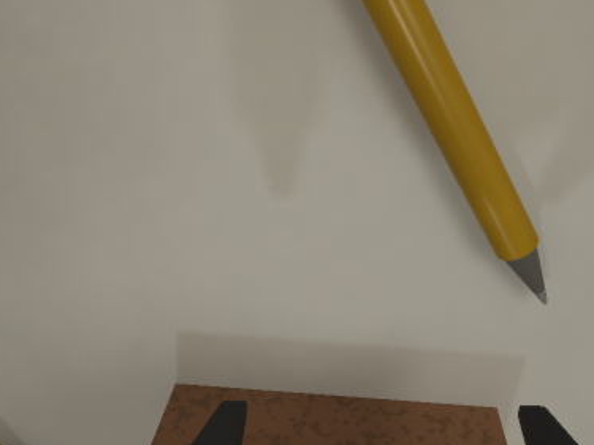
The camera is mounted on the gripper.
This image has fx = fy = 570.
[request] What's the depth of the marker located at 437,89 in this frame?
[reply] 0.146 meters
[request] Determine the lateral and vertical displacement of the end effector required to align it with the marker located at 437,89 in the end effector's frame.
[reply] Right by 0.013 meters, up by 0.075 meters
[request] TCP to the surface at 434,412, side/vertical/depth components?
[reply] Right by 0.024 meters, down by 0.049 meters, forward by 0.042 meters
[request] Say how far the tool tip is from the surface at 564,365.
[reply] 0.089 meters
